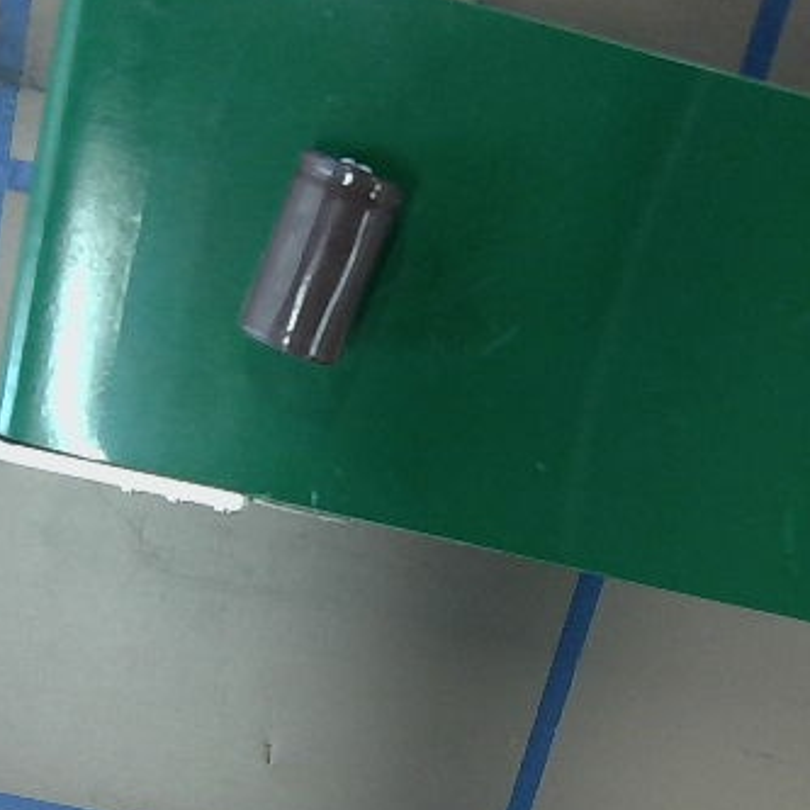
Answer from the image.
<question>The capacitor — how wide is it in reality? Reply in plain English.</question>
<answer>Looks like 1 in.</answer>
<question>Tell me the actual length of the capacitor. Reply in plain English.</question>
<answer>I'd guess 2 in.</answer>
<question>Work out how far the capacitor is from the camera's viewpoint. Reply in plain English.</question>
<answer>The capacitor sits about 12 in away.</answer>
